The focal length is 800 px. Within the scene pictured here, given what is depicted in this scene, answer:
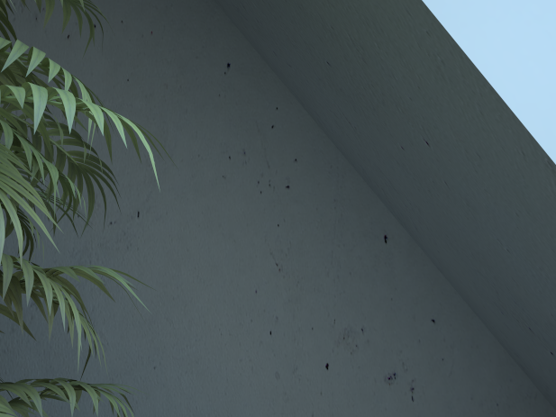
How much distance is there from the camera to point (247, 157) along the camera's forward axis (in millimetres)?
2105

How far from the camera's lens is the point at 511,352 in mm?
2104

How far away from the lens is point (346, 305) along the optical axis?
2117 mm

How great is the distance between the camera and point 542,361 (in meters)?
1.87

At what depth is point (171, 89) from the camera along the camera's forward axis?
6.88 feet

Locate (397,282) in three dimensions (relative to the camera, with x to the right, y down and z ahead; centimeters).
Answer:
(32, 20, 213)

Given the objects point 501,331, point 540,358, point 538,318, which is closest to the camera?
point 538,318

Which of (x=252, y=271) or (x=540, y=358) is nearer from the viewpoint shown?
(x=540, y=358)

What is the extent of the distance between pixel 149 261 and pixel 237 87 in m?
0.51

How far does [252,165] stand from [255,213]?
13 centimetres

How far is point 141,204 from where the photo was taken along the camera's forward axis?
2.08 metres

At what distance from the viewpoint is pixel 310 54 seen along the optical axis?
1.67 meters

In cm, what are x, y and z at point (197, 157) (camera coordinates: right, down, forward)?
(-21, -13, 210)

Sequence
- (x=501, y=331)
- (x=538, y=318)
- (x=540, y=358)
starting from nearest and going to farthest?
(x=538, y=318) < (x=540, y=358) < (x=501, y=331)

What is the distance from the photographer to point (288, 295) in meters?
2.10

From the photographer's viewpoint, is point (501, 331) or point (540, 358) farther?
point (501, 331)

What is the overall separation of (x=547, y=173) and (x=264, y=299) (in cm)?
115

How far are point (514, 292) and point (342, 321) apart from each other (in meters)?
0.59

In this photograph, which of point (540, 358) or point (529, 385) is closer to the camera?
point (540, 358)

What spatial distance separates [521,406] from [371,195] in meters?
0.70

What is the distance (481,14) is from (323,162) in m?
1.13

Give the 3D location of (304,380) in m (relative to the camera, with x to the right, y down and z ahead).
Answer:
(0.07, 0.45, 2.10)

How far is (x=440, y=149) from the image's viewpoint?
138cm
